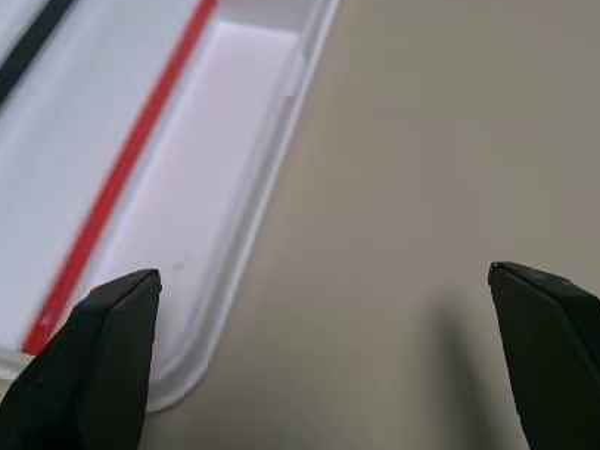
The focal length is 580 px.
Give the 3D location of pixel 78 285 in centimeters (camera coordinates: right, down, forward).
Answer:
(-5.8, 1.6, 15.0)

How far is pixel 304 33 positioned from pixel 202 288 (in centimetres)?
9.3

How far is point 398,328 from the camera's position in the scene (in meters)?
0.142

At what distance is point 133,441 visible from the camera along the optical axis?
9.8 cm

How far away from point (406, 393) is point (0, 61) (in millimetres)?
161

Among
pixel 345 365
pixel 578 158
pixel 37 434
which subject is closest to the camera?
pixel 37 434

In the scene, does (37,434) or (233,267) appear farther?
(233,267)

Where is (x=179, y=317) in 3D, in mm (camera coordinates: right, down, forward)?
(-30, 23, 144)

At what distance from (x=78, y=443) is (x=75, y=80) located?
5.69 inches

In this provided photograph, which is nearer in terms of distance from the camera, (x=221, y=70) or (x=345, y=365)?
(x=345, y=365)

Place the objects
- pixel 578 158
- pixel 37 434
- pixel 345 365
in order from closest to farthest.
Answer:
pixel 37 434 < pixel 345 365 < pixel 578 158

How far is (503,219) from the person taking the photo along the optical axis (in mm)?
161

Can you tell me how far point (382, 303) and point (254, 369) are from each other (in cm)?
3.6

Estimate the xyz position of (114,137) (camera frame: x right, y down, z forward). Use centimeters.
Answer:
(-5.6, -2.6, 17.7)

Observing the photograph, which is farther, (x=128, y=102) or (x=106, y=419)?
(x=128, y=102)

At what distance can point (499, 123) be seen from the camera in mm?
180

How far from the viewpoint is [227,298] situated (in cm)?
14.5

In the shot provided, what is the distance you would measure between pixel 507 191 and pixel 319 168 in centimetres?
5.4

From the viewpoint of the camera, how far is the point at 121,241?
0.522 feet

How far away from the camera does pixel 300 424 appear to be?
0.128m

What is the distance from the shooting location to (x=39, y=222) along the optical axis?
16.0 centimetres

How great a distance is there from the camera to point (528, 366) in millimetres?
101

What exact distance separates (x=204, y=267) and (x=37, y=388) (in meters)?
0.073
